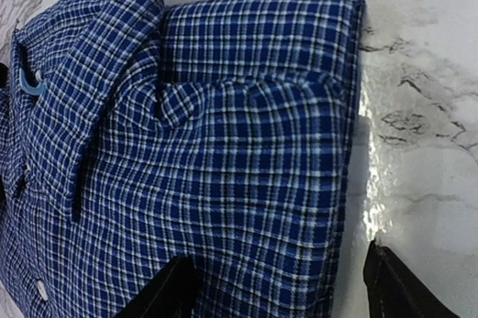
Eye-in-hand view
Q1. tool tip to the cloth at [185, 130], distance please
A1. 5.6 cm

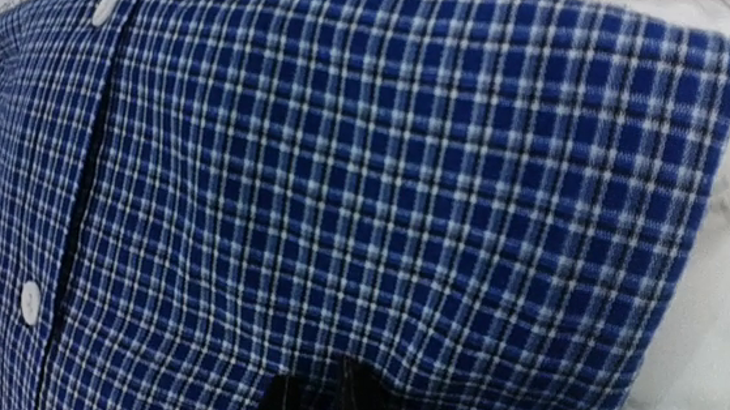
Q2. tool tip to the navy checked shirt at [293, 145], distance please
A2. 5.7 cm

